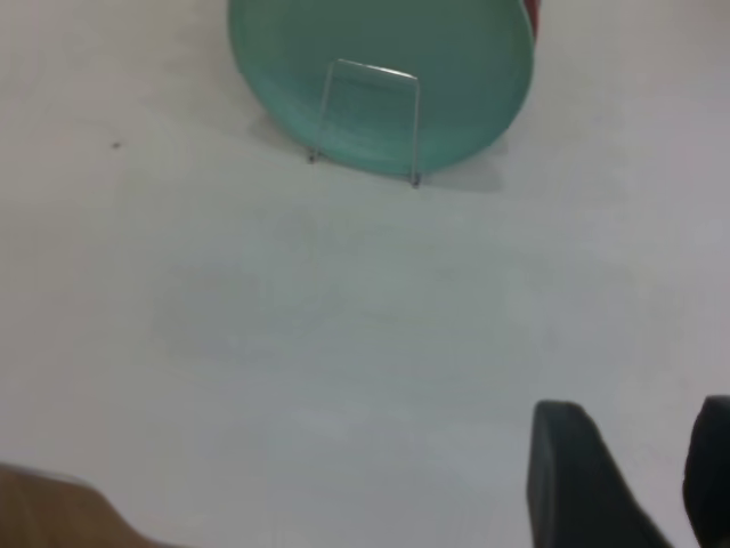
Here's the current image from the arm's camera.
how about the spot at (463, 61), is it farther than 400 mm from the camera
Yes

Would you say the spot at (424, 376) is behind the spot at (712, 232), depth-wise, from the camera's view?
No

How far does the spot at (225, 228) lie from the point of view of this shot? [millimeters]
503 mm

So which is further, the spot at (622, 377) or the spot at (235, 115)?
The spot at (235, 115)

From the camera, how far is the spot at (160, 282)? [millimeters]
477 mm

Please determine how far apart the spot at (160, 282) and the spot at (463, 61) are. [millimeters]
260 mm

